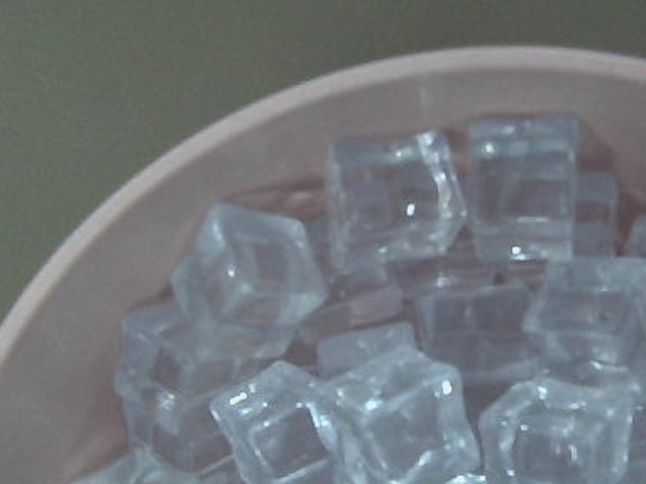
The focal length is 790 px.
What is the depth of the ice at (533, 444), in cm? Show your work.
Physical size ≈ 3.0 cm
Opposite edges: (480, 437), (626, 457)
Size in pixels = sqrt((626 - 480)^2 + (457 - 437)^2) = 147 px
Distance = focal length * physical size / size in pixels = 790 * 3.0 / 147 = 16.1 cm
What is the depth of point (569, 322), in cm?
15.8
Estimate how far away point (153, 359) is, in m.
0.16
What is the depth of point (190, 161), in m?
0.13
